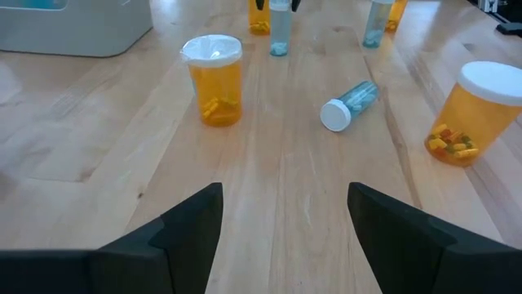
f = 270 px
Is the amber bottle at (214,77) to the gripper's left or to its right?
left
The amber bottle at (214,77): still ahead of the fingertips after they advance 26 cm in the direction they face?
nope
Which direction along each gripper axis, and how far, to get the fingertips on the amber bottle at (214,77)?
left 4.8 cm; up 3.8 cm; forward 10.9 cm
